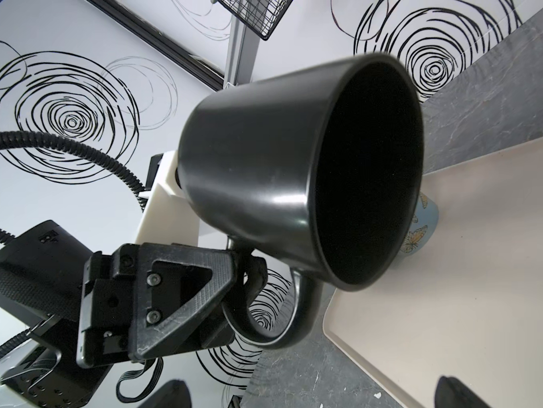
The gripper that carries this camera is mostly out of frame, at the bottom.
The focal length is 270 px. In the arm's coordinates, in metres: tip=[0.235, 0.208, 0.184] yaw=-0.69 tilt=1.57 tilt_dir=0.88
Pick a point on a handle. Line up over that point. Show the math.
Handle: pixel (308, 287)
Where the gripper would land: below the picture
Offset right in the picture: about 0.017 m
Offset up in the picture: about 0.032 m
Picture right, in the arm's axes = (cos(yaw), sin(yaw)) = (cos(-0.69), sin(-0.69)) = (0.771, -0.637)
Picture up, in the arm's axes = (-sin(yaw), cos(yaw)) = (0.637, 0.771)
Move = offset right * picture right + offset up * picture up = 0.017 * (0.771, -0.637) + 0.032 * (0.637, 0.771) = (0.033, 0.014) m
Target = tip + move = (0.235, 0.208) + (0.033, 0.014) = (0.268, 0.222) m
Distance to move = sqrt(0.033^2 + 0.014^2) = 0.036 m
Lined up before the move (within 0.02 m)? 0.036 >= 0.02, so no
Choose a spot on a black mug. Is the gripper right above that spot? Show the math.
Black mug: pixel (302, 147)
Where the gripper would land: below the picture
Offset right in the picture: about 0.061 m
Offset up in the picture: about 0.028 m
Picture right, in the arm's axes = (cos(yaw), sin(yaw)) = (cos(-0.69), sin(-0.69)) = (0.771, -0.637)
Picture up, in the arm's axes = (-sin(yaw), cos(yaw)) = (0.637, 0.771)
Move = offset right * picture right + offset up * picture up = 0.061 * (0.771, -0.637) + 0.028 * (0.637, 0.771) = (0.065, -0.017) m
Target = tip + move = (0.235, 0.208) + (0.065, -0.017) = (0.300, 0.191) m
Distance to move = sqrt(0.065^2 + (-0.017)^2) = 0.067 m
Lined up (within 0.02 m)? 0.067 >= 0.02, so no
